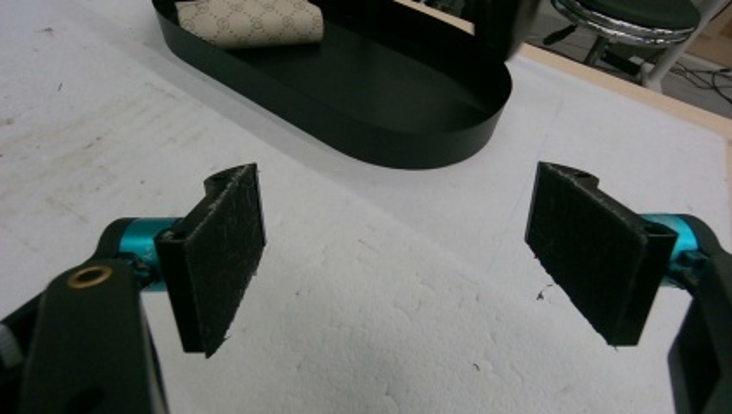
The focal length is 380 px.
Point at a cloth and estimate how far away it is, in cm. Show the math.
Location: (254, 21)
Edge pixels: (180, 25), (321, 25)
Apparent span = 321 - 180 = 141 px
True span ≈ 10.5 cm
Distance = focal length * true span / apparent span = 380 * 10.5 / 141 = 28.3 cm
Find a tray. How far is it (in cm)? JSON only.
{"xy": [380, 130], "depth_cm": 21.6}
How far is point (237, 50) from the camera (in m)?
0.298
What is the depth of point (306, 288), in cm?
17.7
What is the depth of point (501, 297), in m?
0.185
